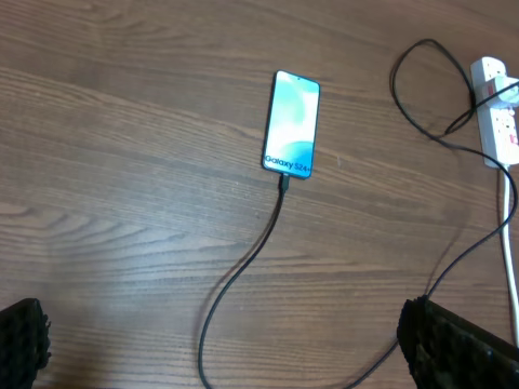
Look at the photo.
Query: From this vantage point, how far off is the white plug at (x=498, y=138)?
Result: roughly 0.609 m
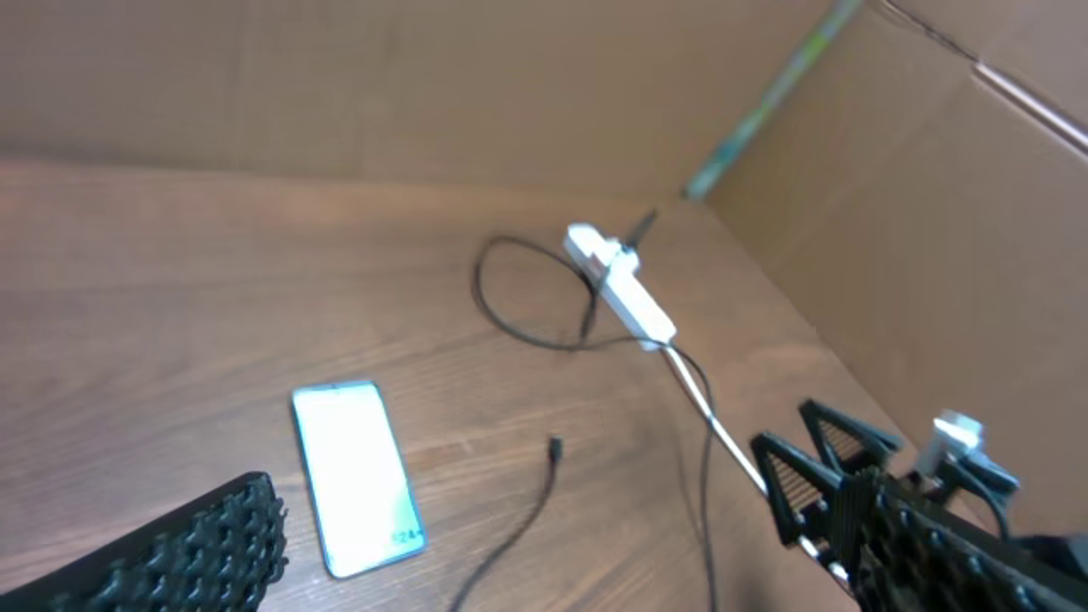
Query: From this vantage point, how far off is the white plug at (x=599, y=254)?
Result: roughly 0.743 m
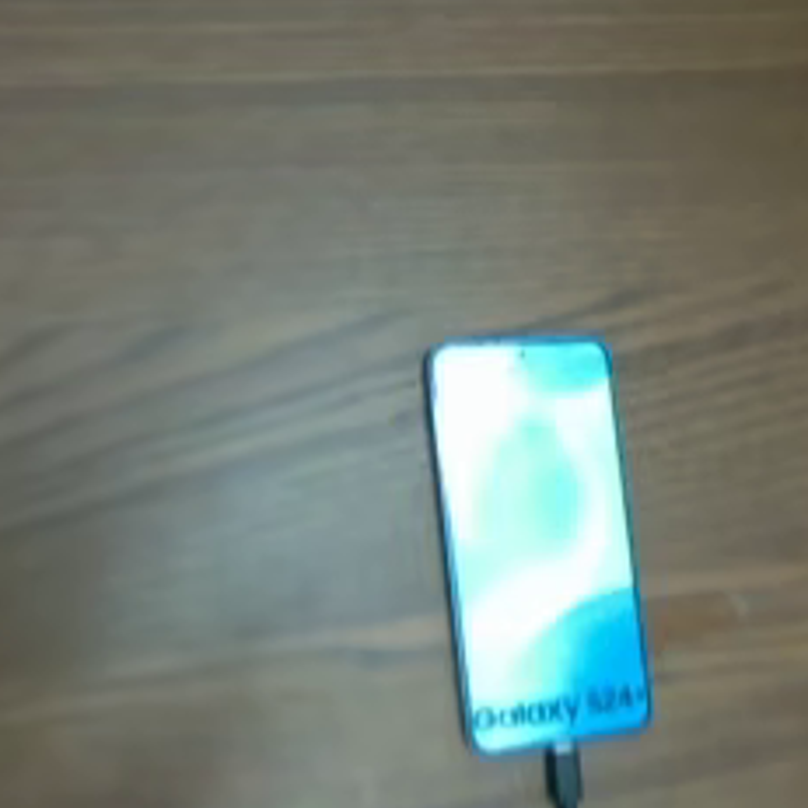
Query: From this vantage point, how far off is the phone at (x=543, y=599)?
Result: roughly 0.441 m
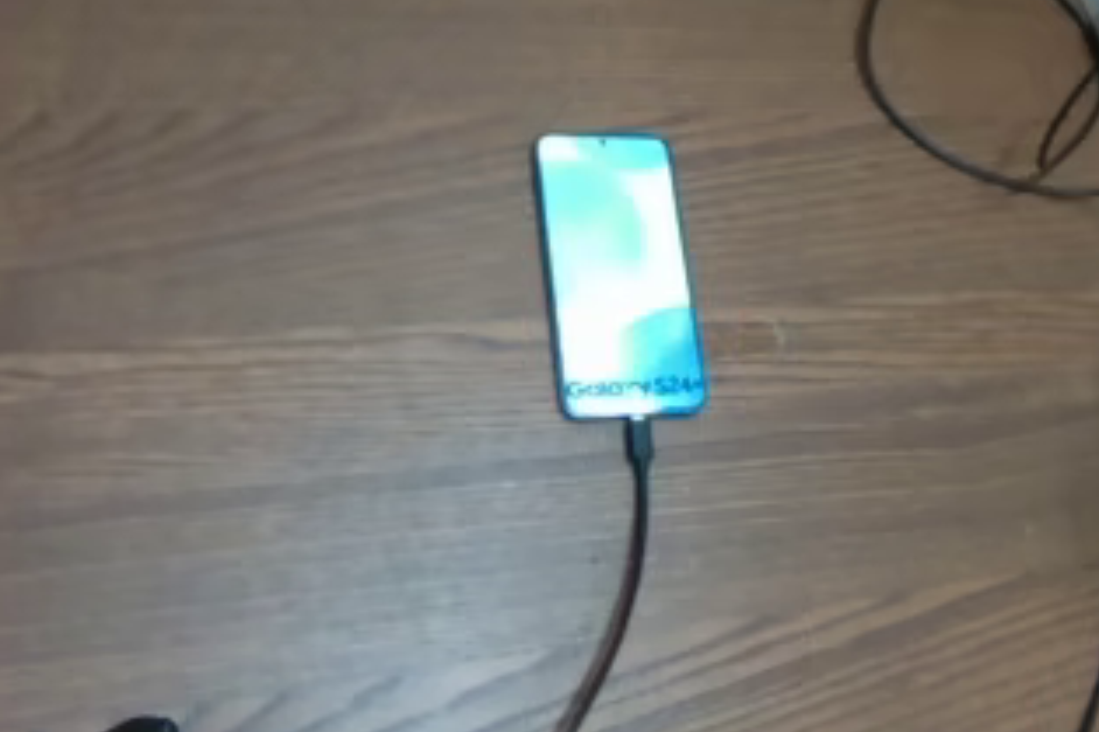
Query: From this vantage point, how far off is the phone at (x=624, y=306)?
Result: roughly 0.584 m
